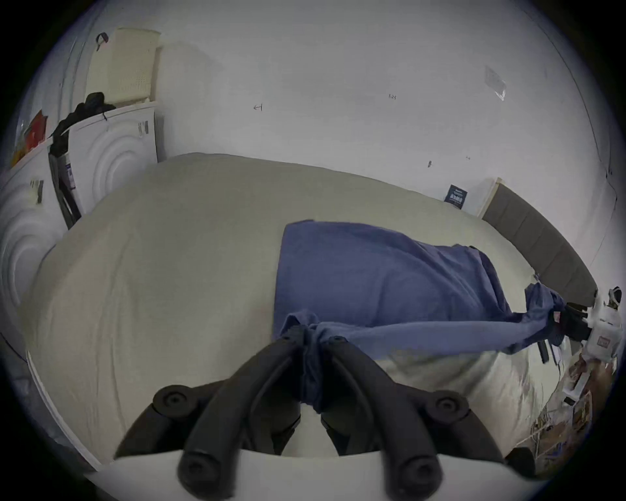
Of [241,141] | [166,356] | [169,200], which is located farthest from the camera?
[241,141]

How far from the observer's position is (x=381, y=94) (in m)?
0.65

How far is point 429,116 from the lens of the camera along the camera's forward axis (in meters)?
0.69

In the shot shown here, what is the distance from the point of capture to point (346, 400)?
60 millimetres

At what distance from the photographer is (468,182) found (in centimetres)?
89.4

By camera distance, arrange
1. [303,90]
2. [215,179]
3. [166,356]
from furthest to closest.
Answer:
[303,90] → [215,179] → [166,356]

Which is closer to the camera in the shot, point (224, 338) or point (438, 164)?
point (224, 338)

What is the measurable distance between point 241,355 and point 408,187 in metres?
1.13

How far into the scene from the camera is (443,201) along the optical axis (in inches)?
39.41

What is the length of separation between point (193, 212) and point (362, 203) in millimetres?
497

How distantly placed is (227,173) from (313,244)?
0.50 m

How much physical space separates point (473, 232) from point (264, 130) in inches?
45.32

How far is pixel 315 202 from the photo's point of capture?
20.45 inches

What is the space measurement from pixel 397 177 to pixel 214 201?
3.094 ft

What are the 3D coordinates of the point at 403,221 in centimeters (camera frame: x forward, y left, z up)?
(54.3, -28.9, 9.4)

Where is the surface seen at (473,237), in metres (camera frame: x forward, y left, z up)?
(0.607, -0.695, 0.058)

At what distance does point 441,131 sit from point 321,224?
3.252 feet

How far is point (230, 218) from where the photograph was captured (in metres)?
0.39

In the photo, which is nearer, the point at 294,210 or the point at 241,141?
the point at 294,210

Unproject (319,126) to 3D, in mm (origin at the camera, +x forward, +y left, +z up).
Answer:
(782, -31, 621)

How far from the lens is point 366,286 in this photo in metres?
0.30

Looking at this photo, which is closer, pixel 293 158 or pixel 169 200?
pixel 169 200

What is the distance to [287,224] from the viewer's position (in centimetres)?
39.7
